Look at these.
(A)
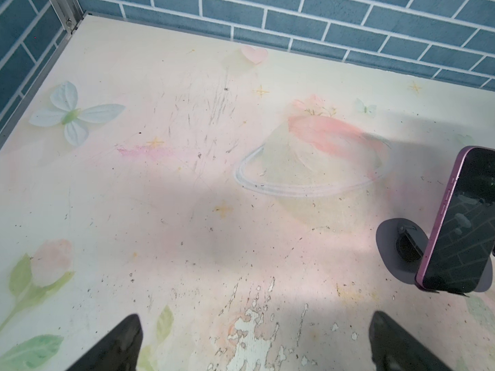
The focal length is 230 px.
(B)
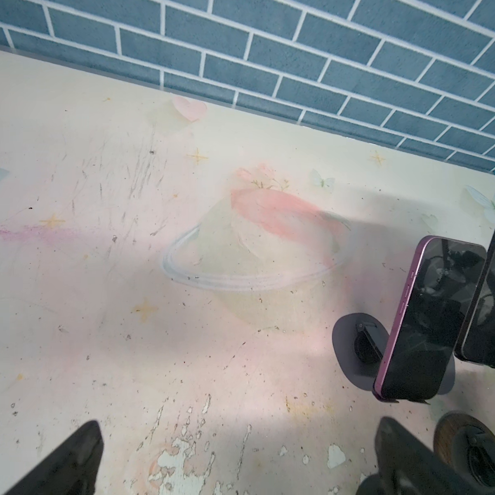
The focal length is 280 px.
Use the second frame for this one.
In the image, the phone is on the right.
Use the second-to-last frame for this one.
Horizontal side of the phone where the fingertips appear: left
